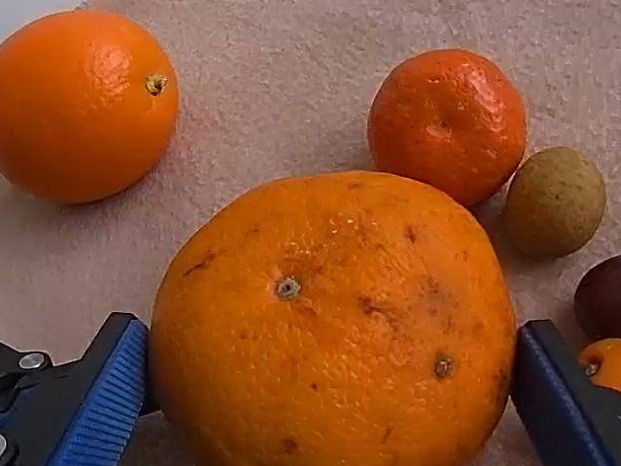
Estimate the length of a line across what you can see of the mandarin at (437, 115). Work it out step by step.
Real span ≈ 4.0 cm
Edges: (378, 90), (525, 153)
Span in pixels = √((525 - 378)² + (153 - 90)²) = 160 px
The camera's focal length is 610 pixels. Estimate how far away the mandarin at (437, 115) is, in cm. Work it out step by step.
Depth = focal length × real span / span in pixels = 610 × 4.0 / 160 = 15.2 cm
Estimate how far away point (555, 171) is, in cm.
13.8
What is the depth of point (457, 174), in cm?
14.4
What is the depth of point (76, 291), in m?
0.183
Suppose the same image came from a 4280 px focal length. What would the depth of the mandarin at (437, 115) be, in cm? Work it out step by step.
Depth = focal length × real span / span in pixels = 4280 × 4.0 / 160 = 107.0 cm
